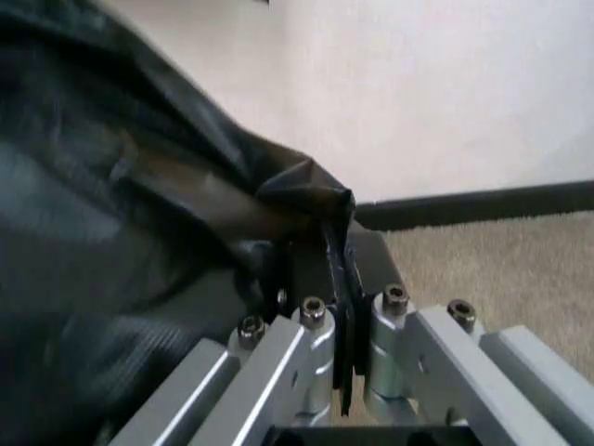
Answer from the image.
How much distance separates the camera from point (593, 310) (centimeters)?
I'd say 44.3 cm.
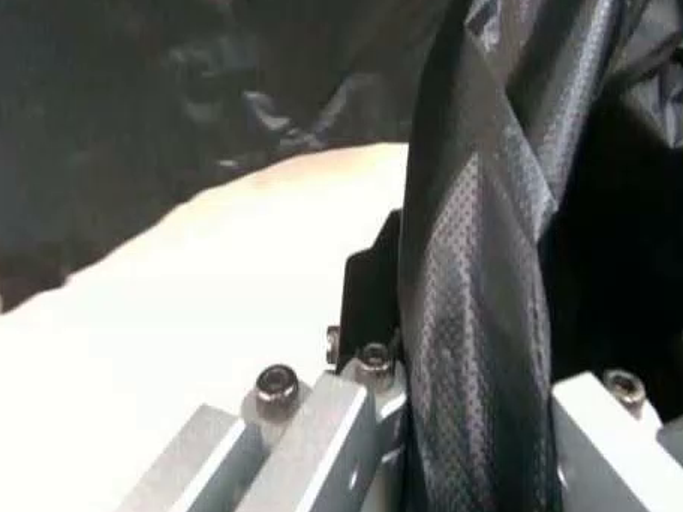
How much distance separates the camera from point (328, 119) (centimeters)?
I'd say 31.3 cm.
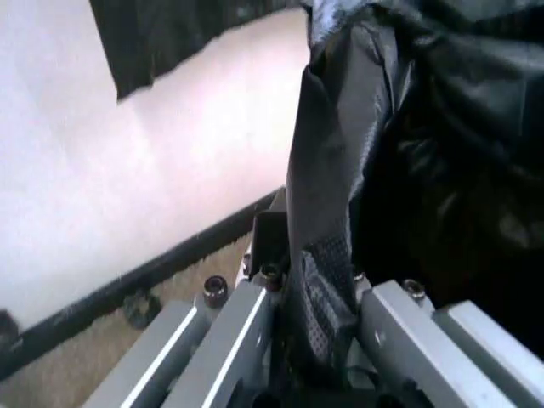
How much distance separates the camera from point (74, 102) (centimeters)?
I'd say 24.5 cm.
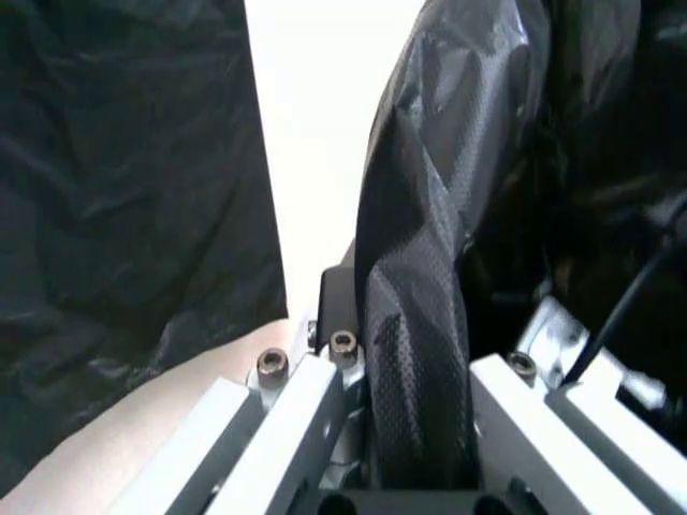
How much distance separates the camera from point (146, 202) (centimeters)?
I'd say 29.8 cm.
